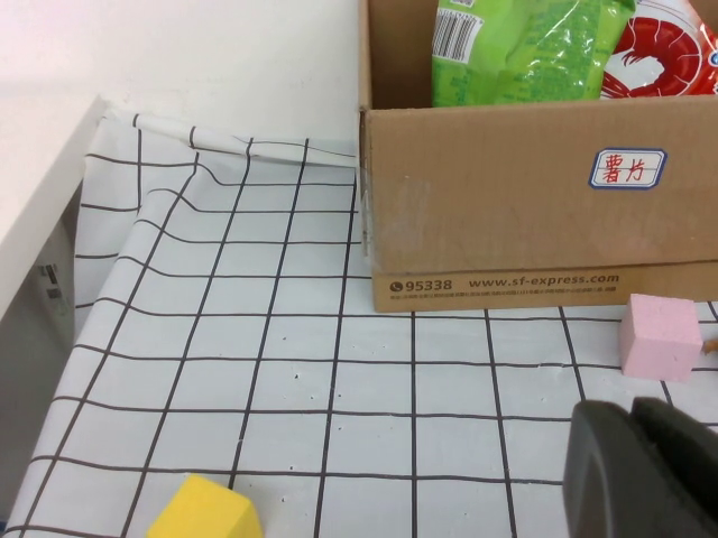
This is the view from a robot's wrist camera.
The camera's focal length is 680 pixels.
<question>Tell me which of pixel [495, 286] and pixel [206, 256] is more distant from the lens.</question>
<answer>Pixel [206, 256].</answer>
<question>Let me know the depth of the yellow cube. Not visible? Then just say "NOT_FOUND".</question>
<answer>32.1 cm.</answer>
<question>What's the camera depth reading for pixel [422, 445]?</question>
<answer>38.4 cm.</answer>
